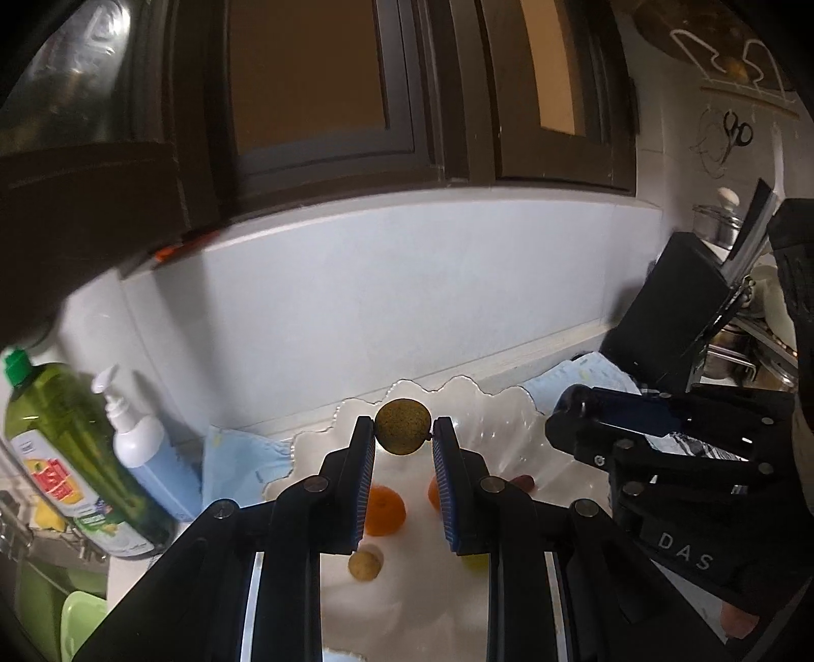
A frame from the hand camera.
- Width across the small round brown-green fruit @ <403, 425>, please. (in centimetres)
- From the image, the width of the small round brown-green fruit @ <403, 425> is estimated at 2.1 cm.
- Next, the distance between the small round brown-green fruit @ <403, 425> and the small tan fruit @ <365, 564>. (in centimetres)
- The small round brown-green fruit @ <403, 425> and the small tan fruit @ <365, 564> are 17.0 cm apart.
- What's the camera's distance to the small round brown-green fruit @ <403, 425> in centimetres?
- Relative to the camera, the small round brown-green fruit @ <403, 425> sits at a depth of 11.5 cm.
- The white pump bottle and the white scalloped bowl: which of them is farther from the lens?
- Comparing the white pump bottle with the white scalloped bowl, the object at greater depth is the white scalloped bowl.
